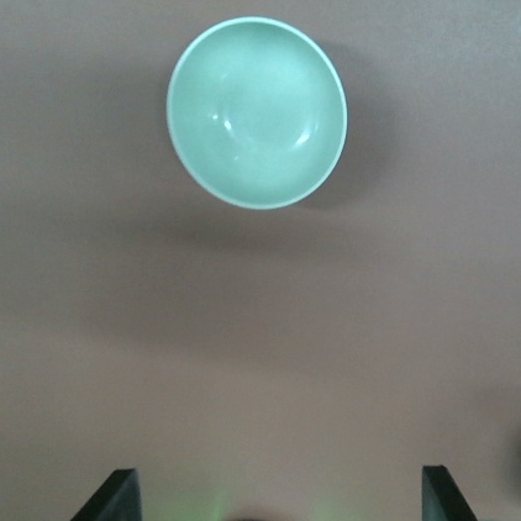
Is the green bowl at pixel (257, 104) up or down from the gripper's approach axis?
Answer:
up
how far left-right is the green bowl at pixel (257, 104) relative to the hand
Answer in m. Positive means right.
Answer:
-0.034
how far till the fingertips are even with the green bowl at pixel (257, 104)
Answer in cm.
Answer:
25.4
